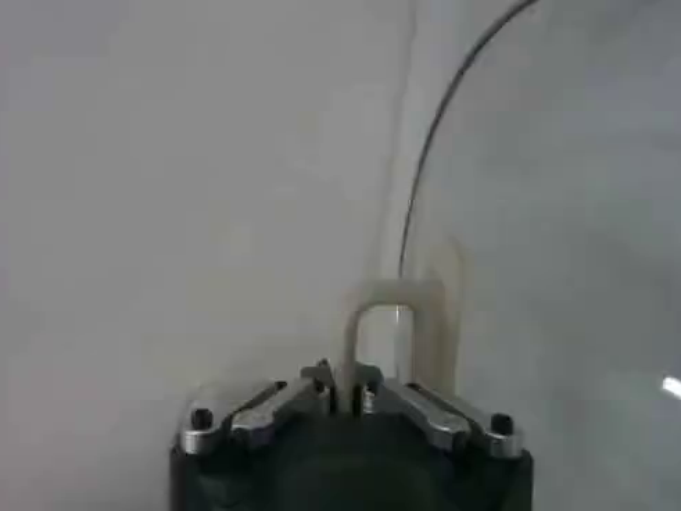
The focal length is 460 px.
How far away from the viewer does the surface at column 24, row 272 sit, in mm? Tell me briefly.
I'd say 458 mm.
What's the 3D distance the surface at column 33, row 222 to the surface at column 136, row 182, in mm? Tell me briefly.
Around 114 mm.
From this vantage point, how far off is the surface at column 136, row 182, in mm? Tell me briefly.
Estimated at 482 mm.
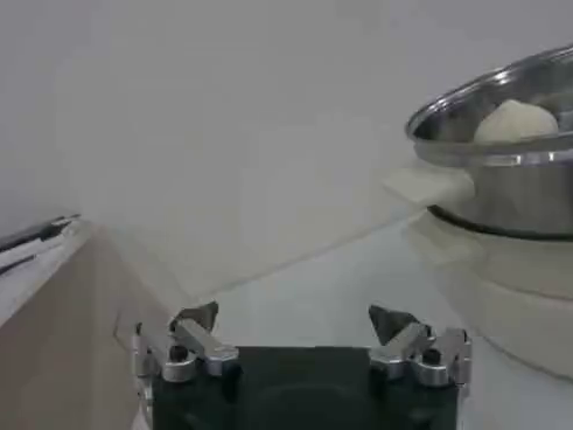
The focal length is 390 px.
How far away from the viewer does the surface at column 39, row 184 sit, in mm? Tell me briefly.
I'd say 610 mm.
What's the 3D distance the surface at column 236, row 101 to the surface at column 32, row 254, in mm? Tell me briefly.
Around 386 mm.
From this vantage point, how far off is the surface at column 236, row 101, in mm? Tell me briefly.
Estimated at 617 mm.
